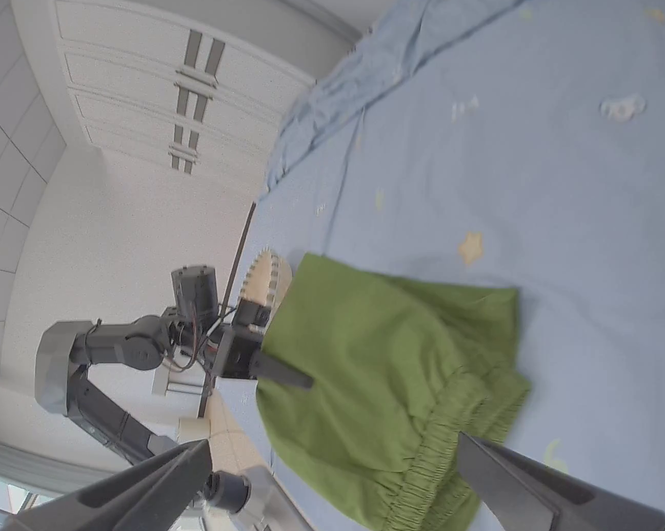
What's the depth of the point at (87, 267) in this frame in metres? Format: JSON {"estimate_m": 2.64}
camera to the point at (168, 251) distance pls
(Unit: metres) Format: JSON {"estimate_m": 3.20}
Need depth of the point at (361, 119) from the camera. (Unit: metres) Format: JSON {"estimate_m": 0.66}
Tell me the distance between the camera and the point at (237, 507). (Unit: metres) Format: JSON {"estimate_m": 0.37}
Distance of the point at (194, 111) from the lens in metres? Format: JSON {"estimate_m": 1.49}
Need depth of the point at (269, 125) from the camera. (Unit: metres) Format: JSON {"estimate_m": 1.57}
